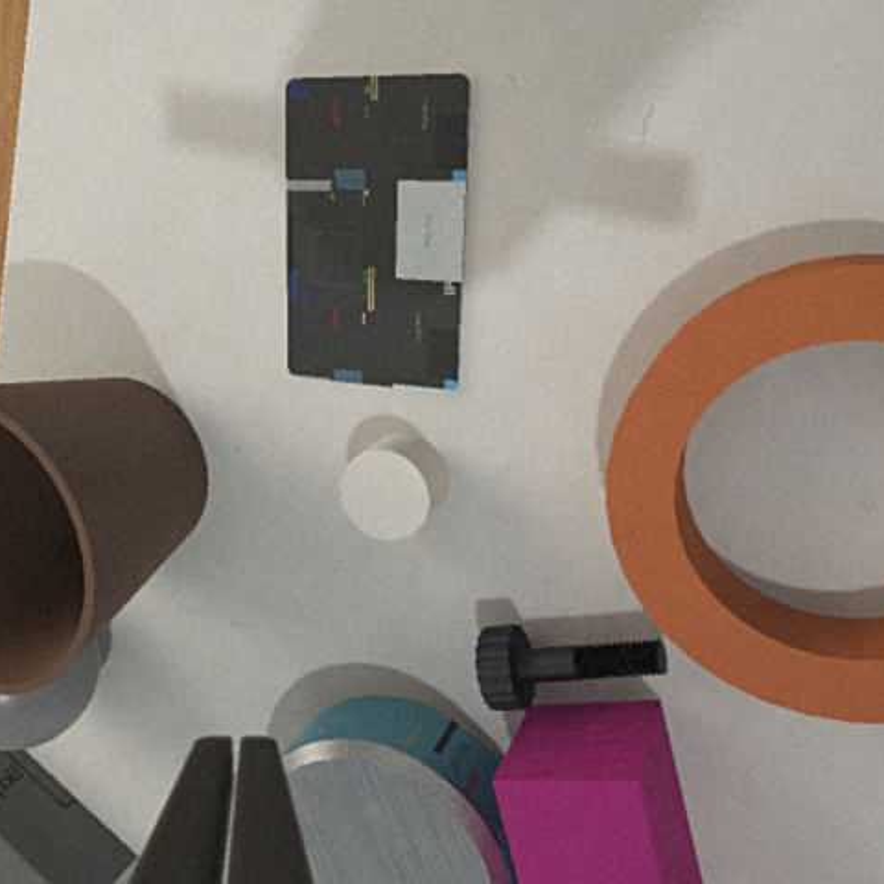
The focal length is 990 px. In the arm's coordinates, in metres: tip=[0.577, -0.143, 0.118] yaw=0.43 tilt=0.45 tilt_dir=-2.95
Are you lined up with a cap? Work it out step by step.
Cap: pixel (395, 487)
Going straight down, the gripper lands at: (537, 433)
Error right in the image ≈ -0.035 m
Error up in the image ≈ -0.016 m
Image right, in the arm's axes = (cos(yaw), sin(yaw)) = (cos(0.43), sin(0.43)) = (0.909, 0.417)
Image up, in the arm's axes = (-sin(yaw), cos(yaw)) = (-0.417, 0.909)
Move = error right × image right + error up × image up = -0.035 × (0.909, 0.417) + (-0.016) × (-0.417, 0.909) = (-0.025, -0.029) m
Goal = tip + move = (0.577, -0.143) + (-0.025, -0.029) = (0.552, -0.172) m
Length of the move = √((-0.025)² + (-0.029)²) = 0.038 m
Lined up (within 0.02 m)? 0.038 ≥ 0.02, so no
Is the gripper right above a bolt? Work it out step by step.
Bolt: pixel (529, 665)
Going straight down, the gripper lands at: (537, 433)
Error right in the image ≈ 0.005 m
Error up in the image ≈ -0.063 m
Image right, in the arm's axes = (cos(yaw), sin(yaw)) = (cos(0.43), sin(0.43)) = (0.909, 0.417)
Image up, in the arm's axes = (-sin(yaw), cos(yaw)) = (-0.417, 0.909)
Move = error right × image right + error up × image up = 0.005 × (0.909, 0.417) + (-0.063) × (-0.417, 0.909) = (0.031, -0.055) m
Goal = tip + move = (0.577, -0.143) + (0.031, -0.055) = (0.608, -0.198) m
Length of the move = √(0.031² + (-0.055)²) = 0.063 m
Lined up (within 0.02 m)? 0.063 ≥ 0.02, so no
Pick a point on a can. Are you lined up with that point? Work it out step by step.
Can: pixel (396, 796)
Going straight down, the gripper lands at: (537, 433)
Error right in the image ≈ -0.027 m
Error up in the image ≈ -0.103 m
Image right, in the arm's axes = (cos(yaw), sin(yaw)) = (cos(0.43), sin(0.43)) = (0.909, 0.417)
Image up, in the arm's axes = (-sin(yaw), cos(yaw)) = (-0.417, 0.909)
Move = error right × image right + error up × image up = -0.027 × (0.909, 0.417) + (-0.103) × (-0.417, 0.909) = (0.018, -0.105) m
Goal = tip + move = (0.577, -0.143) + (0.018, -0.105) = (0.595, -0.248) m
Length of the move = √(0.018² + (-0.105)²) = 0.107 m
Lined up (within 0.02 m)? 0.107 ≥ 0.02, so no
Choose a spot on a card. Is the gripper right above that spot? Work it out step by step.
Card: pixel (376, 227)
Going straight down, the gripper lands at: (537, 433)
Error right in the image ≈ -0.049 m
Error up in the image ≈ 0.054 m
Image right, in the arm's axes = (cos(yaw), sin(yaw)) = (cos(0.43), sin(0.43)) = (0.909, 0.417)
Image up, in the arm's axes = (-sin(yaw), cos(yaw)) = (-0.417, 0.909)
Move = error right × image right + error up × image up = -0.049 × (0.909, 0.417) + 0.054 × (-0.417, 0.909) = (-0.067, 0.029) m
Goal = tip + move = (0.577, -0.143) + (-0.067, 0.029) = (0.510, -0.114) m
Length of the move = √((-0.067)² + 0.029²) = 0.073 m
Lined up (within 0.02 m)? 0.073 ≥ 0.02, so no
